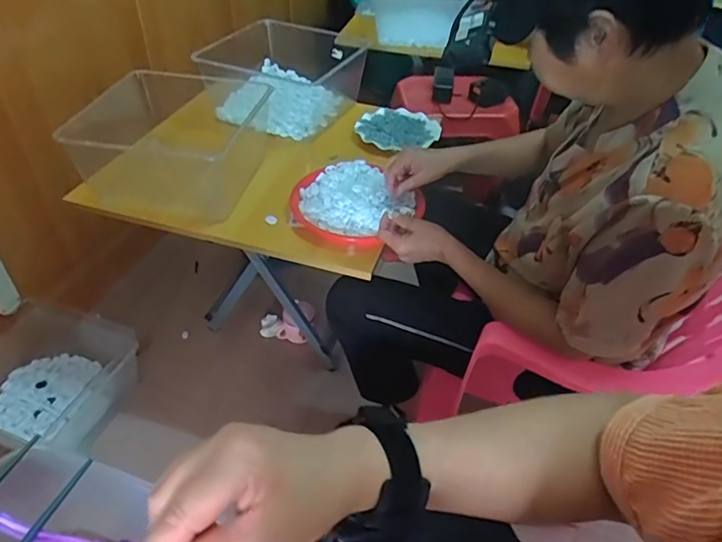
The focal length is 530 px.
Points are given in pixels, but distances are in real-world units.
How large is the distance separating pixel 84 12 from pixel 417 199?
1.132 metres

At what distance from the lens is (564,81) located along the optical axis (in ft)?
2.031

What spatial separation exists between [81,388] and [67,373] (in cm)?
4.9

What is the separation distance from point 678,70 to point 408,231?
1.376 ft

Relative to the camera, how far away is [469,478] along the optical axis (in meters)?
0.347

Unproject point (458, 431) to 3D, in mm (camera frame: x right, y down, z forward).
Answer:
(69, 113, 375)

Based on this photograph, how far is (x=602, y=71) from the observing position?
22.66 inches

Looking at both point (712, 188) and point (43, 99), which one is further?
point (43, 99)

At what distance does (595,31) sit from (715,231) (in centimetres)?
24.4

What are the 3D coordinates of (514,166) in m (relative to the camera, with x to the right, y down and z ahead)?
(0.288, -0.195, 0.998)

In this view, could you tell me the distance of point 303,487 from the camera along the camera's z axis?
0.295 meters

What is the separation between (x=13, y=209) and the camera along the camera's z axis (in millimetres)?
1182

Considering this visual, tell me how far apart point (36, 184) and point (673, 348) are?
4.373 ft

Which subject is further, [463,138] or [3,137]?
[463,138]

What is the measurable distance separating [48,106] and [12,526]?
1.068m

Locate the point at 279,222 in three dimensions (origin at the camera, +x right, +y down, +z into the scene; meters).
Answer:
(-0.149, -0.088, 0.968)

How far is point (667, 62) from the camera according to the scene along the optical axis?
1.854ft

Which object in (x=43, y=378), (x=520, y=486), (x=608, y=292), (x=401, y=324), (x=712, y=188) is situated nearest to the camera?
(x=520, y=486)

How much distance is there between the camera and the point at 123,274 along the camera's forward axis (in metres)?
1.358

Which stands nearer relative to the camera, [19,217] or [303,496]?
[303,496]

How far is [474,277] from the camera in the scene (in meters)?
0.807

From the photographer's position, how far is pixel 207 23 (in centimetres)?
180.1

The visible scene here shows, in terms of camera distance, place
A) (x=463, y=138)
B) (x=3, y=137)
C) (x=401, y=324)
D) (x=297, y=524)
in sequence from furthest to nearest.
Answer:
(x=463, y=138)
(x=3, y=137)
(x=401, y=324)
(x=297, y=524)
